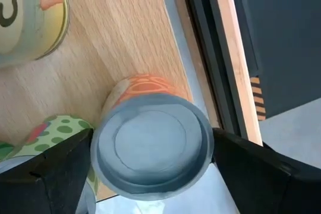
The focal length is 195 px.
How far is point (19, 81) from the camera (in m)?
0.15
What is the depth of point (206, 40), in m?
0.18
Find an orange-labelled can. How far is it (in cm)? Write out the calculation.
Location: (153, 142)
Edge pixels: (101, 121), (210, 161)
Size in the image = √((210 − 101)² + (161 − 121)²) = 116 px
True size ≈ 6.2 cm
Depth = focal length × true size ÷ size in the image = 195 × 6.2 ÷ 116 = 10.4 cm
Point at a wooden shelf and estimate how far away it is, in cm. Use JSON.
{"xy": [121, 53], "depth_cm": 14.8}
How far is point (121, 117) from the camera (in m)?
0.10
